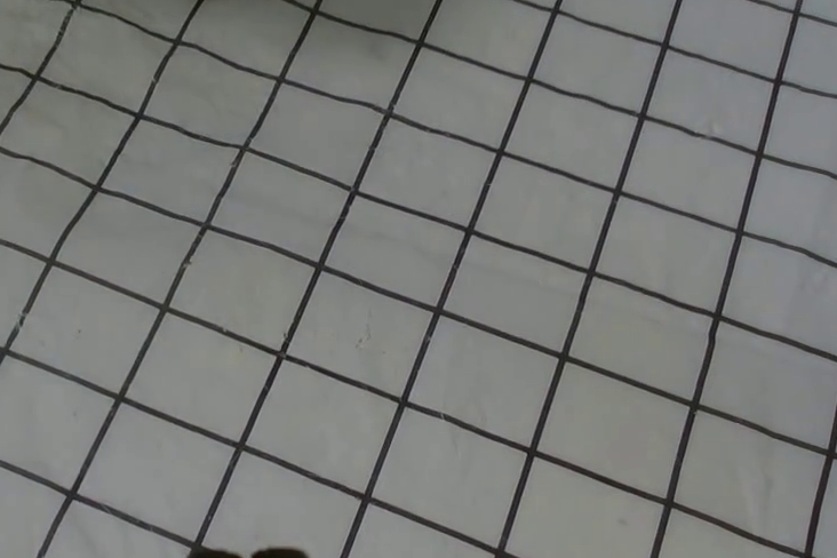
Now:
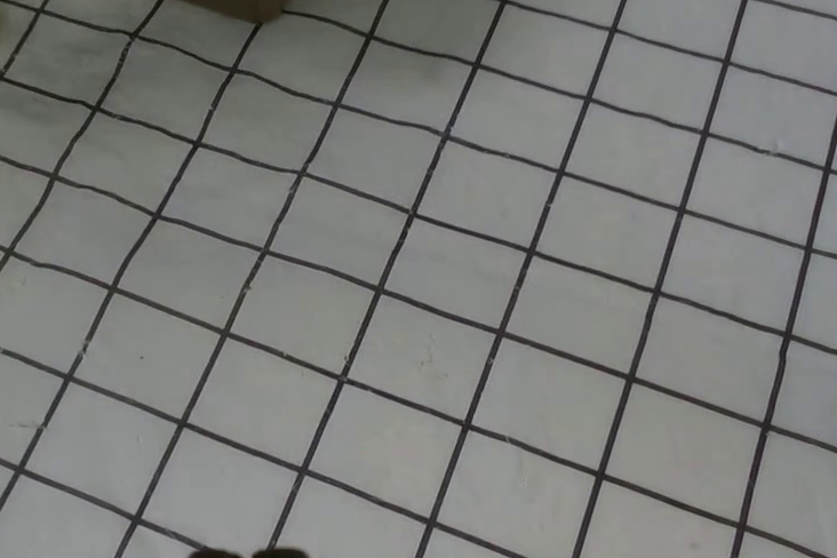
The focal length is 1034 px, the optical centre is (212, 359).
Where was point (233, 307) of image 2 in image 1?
[173, 281]
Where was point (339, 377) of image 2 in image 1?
[278, 354]
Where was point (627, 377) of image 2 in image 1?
[560, 356]
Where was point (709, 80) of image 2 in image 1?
[648, 63]
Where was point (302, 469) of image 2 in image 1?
[239, 444]
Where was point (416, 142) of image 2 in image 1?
[359, 119]
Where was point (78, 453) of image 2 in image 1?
[13, 427]
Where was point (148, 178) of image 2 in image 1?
[88, 150]
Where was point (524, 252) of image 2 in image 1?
[462, 231]
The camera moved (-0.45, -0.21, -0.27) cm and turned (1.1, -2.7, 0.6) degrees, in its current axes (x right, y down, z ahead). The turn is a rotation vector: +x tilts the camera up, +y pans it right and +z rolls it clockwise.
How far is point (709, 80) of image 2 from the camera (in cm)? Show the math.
In image 1: (648, 63)
Lens distortion: small
Corrected for the turn = (648, 63) rotated by (-1.1, 2.7, -0.6) degrees = (701, 73)
Parallax in x = 701 - 709 = -8 px, too small to triangulate
Depth ~ 43.8 cm
